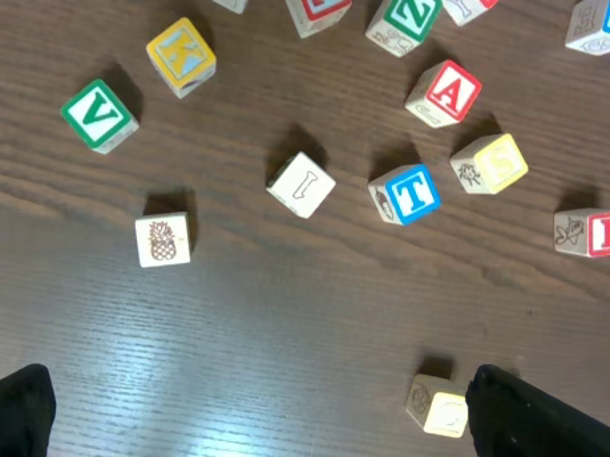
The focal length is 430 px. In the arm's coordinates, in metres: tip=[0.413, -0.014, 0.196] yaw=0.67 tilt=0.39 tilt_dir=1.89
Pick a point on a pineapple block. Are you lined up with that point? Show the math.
Pineapple block: pixel (164, 227)
Going straight down, the gripper lands at: (214, 262)
Error right in the picture ≈ -0.031 m
Error up in the picture ≈ 0.026 m
Picture right, in the arm's axes = (cos(yaw), sin(yaw)) = (cos(0.67), sin(0.67)) = (0.784, 0.621)
Picture up, in the arm's axes = (-sin(yaw), cos(yaw)) = (-0.621, 0.784)
Move = error right · picture right + error up · picture up = -0.031 · (0.784, 0.621) + 0.026 · (-0.621, 0.784) = (-0.040, 0.001) m
Target = tip + move = (0.413, -0.014) + (-0.040, 0.001) = (0.373, -0.013) m
Length of the move = √((-0.040)² + 0.001²) = 0.040 m
Lined up (within 0.02 m)? 0.040 ≥ 0.02, so no
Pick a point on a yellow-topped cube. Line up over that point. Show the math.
Yellow-topped cube: pixel (181, 55)
Going straight down, the gripper lands at: (214, 262)
Error right in the picture ≈ -0.020 m
Error up in the picture ≈ 0.126 m
Picture right, in the arm's axes = (cos(yaw), sin(yaw)) = (cos(0.67), sin(0.67)) = (0.784, 0.621)
Picture up, in the arm's axes = (-sin(yaw), cos(yaw)) = (-0.621, 0.784)
Move = error right · picture right + error up · picture up = -0.020 · (0.784, 0.621) + 0.126 · (-0.621, 0.784) = (-0.094, 0.086) m
Target = tip + move = (0.413, -0.014) + (-0.094, 0.086) = (0.319, 0.072) m
Length of the move = √((-0.094)² + 0.086²) = 0.127 m
Lined up before the move (within 0.02 m)? 0.127 ≥ 0.02, so no
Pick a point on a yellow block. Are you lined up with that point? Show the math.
Yellow block: pixel (500, 164)
Going straight down, the gripper lands at: (214, 262)
Error right in the picture ≈ 0.185 m
Error up in the picture ≈ 0.068 m
Picture right, in the arm's axes = (cos(yaw), sin(yaw)) = (cos(0.67), sin(0.67)) = (0.784, 0.621)
Picture up, in the arm's axes = (-sin(yaw), cos(yaw)) = (-0.621, 0.784)
Move = error right · picture right + error up · picture up = 0.185 · (0.784, 0.621) + 0.068 · (-0.621, 0.784) = (0.103, 0.168) m
Target = tip + move = (0.413, -0.014) + (0.103, 0.168) = (0.516, 0.154) m
Length of the move = √(0.103² + 0.168²) = 0.197 m
Lined up (within 0.02 m)? 0.197 ≥ 0.02, so no
